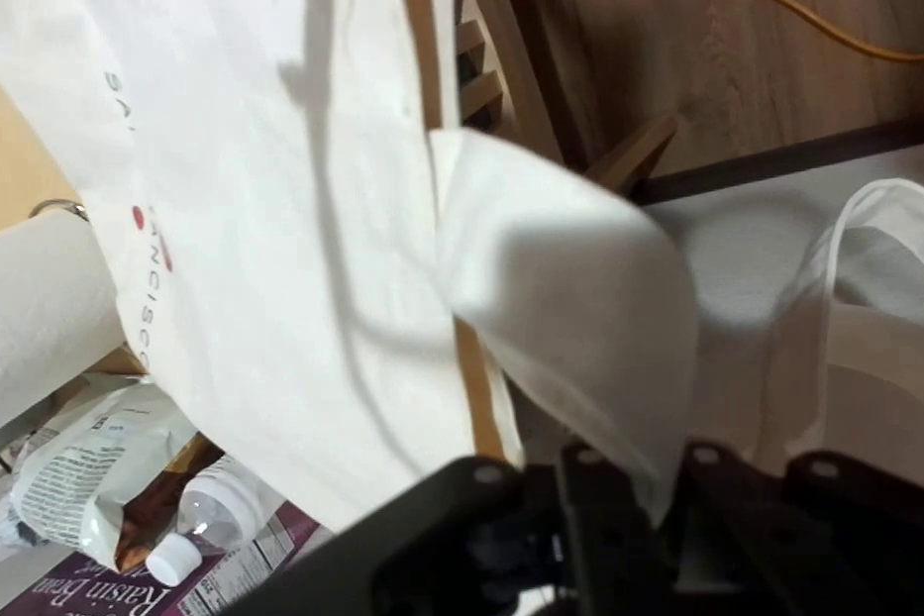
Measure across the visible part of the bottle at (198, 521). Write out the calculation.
Physical size ≈ 5.2 cm
Edges: (179, 507), (234, 549)
Apparent size = √((234 − 179)² + (549 − 507)²) = 69 px
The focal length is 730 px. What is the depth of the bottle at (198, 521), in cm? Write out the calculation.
Depth = focal length × physical size ÷ apparent size = 730 × 5.2 ÷ 69 = 55.0 cm
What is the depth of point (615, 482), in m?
0.12
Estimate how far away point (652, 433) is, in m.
0.13
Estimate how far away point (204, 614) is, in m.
0.55
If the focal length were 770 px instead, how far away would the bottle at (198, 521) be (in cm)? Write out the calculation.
Depth = focal length × physical size ÷ apparent size = 770 × 5.2 ÷ 69 = 58.0 cm
